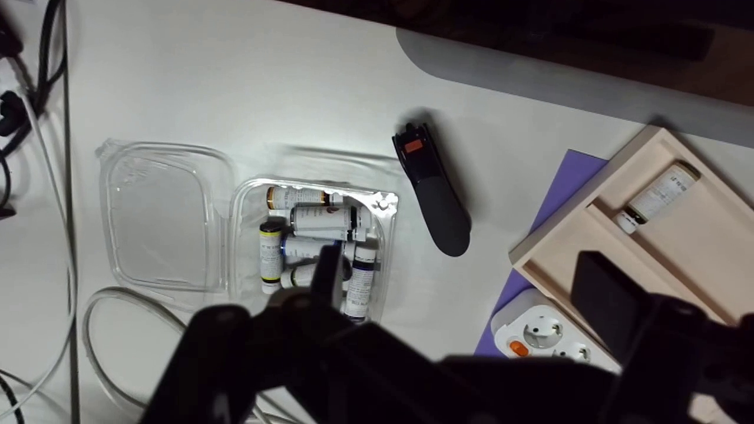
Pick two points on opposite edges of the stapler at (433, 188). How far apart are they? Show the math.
True size: about 3.2 cm
Opposite edges: (416, 196), (450, 182)
Size in pixels = sqrt((450 - 416)^2 + (196 - 182)^2) = 37 px
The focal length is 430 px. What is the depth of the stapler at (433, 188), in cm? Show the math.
Distance from the camera = focal length * true size / size in pixels = 430 * 3.2 / 37 = 37.2 cm
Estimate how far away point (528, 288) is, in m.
0.466
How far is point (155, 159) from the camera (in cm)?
45.6
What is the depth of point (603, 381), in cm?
9.0
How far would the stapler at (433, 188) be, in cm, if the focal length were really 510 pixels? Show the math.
Distance from the camera = focal length * true size / size in pixels = 510 * 3.2 / 37 = 44.1 cm
